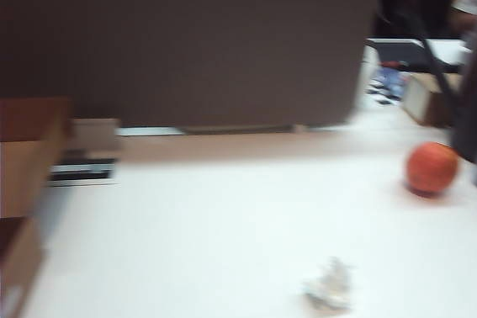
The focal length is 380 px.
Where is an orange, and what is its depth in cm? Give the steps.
Position in the image: (432, 163)
Opposite edges: (432, 142), (432, 192)
Apparent span = 192 - 142 = 50 px
Real span ≈ 7.2 cm
Depth = focal length * real span / apparent span = 380 * 7.2 / 50 = 54.7 cm
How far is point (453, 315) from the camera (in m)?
0.403
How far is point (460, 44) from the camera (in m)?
1.366
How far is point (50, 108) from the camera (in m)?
0.535
